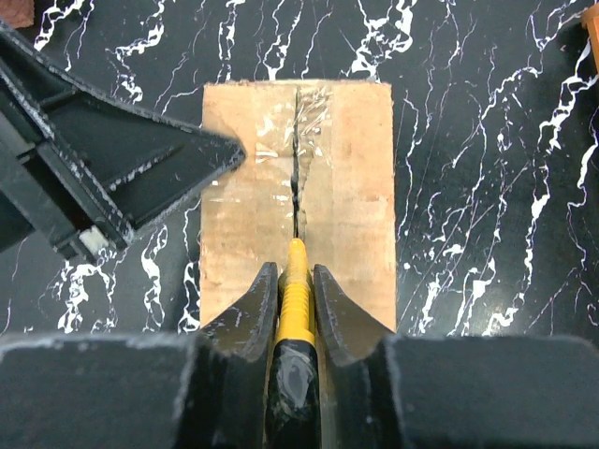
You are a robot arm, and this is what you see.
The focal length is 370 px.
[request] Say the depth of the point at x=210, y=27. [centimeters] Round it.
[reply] 42
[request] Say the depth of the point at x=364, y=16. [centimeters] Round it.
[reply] 41
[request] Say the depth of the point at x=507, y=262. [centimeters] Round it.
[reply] 39
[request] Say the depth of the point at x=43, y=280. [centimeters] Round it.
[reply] 43
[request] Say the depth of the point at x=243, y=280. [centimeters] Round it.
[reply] 19
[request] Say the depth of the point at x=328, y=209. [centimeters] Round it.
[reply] 19
